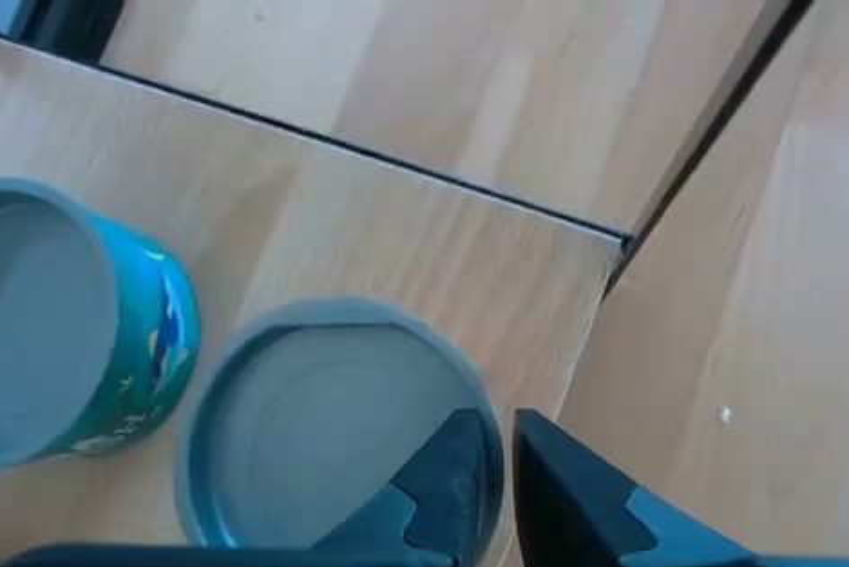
Prompt: left/right distance from the fingertips to the grey-topped can at [306, 435]
Measure in m.
Response: Left by 0.039 m

Prompt: Give the two-axis move, ignoring depth, that centers the gripper on the blue-labelled can at [17, 345]. Measure in m.
Response: Left by 0.105 m, up by 0.008 m

Prompt: in gripper frame, up/down to the grey-topped can at [306, 435]? Measure in m.
Response: Down by 0.010 m

Prompt: What is the remaining forward travel for the fingers to reach the grey-topped can at [306, 435]? Measure in m.
Response: 0.017 m

